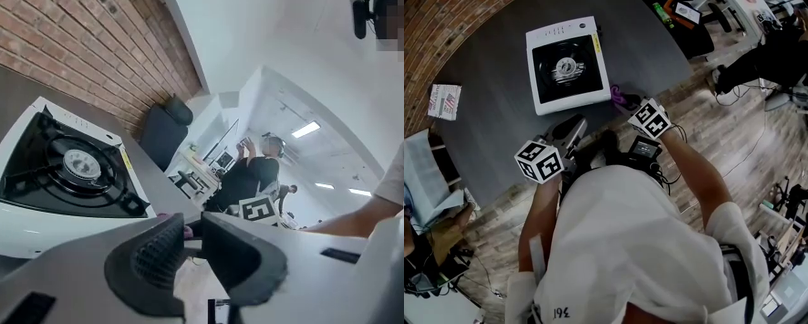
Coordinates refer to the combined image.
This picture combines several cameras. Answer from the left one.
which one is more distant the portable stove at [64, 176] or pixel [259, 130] pixel [259, 130]
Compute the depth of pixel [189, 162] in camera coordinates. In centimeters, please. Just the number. 152.3
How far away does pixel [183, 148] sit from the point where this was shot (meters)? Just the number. 1.560
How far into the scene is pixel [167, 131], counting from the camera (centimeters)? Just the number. 109.8
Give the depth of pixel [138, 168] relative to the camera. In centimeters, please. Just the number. 51.7
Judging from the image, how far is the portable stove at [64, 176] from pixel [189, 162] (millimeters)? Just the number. 1386
